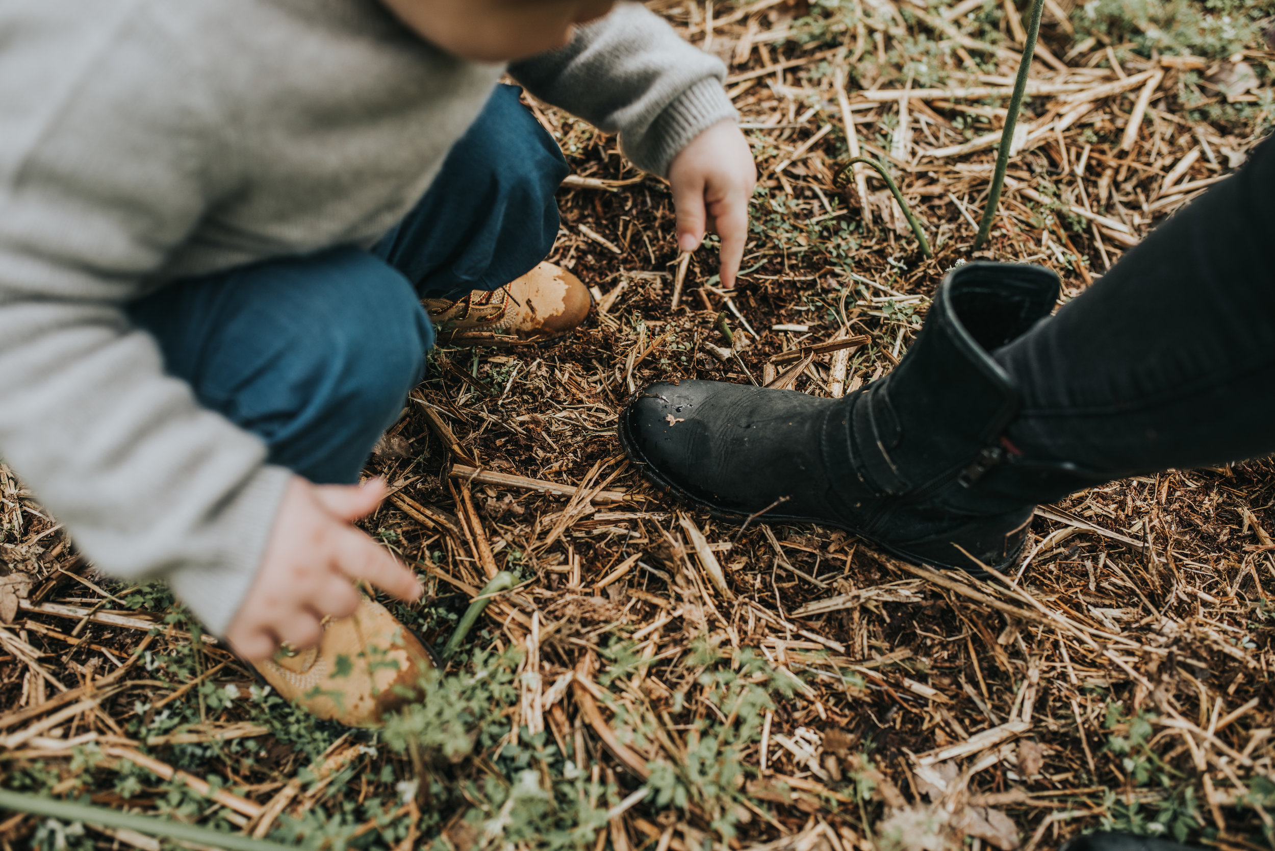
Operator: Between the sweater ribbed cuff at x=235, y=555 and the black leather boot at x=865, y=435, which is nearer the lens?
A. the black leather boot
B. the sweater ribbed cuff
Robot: B.
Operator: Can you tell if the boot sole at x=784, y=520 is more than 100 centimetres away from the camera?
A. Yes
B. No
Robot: B.
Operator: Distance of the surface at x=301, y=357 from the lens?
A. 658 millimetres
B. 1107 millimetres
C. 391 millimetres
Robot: C.
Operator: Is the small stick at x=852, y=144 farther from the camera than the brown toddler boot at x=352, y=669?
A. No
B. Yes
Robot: B.
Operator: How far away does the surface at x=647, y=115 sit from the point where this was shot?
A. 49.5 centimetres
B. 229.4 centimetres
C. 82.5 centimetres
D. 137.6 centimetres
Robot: A.
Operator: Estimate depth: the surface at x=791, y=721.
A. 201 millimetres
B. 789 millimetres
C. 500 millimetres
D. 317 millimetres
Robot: C.
